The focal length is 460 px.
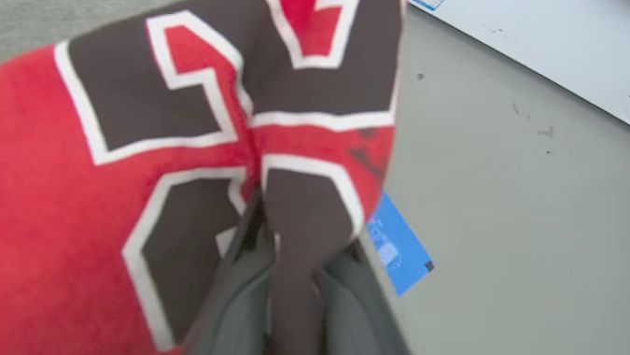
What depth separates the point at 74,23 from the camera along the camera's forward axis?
0.580ft

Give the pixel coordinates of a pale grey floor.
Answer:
[628,301]

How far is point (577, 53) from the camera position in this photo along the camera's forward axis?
802 mm

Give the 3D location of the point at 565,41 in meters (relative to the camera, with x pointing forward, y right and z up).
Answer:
(0.788, 0.427, 0.233)

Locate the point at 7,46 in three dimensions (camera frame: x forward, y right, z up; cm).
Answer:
(16.1, -11.5, 4.9)

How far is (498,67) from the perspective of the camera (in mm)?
867

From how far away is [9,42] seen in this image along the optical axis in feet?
0.53

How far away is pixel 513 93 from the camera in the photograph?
2.748 feet

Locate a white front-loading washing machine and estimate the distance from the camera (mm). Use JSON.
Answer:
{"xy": [535, 22], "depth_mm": 768}

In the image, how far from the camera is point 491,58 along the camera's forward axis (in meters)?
0.88

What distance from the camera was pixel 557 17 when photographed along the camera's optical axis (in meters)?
0.75

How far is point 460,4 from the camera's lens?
0.76m
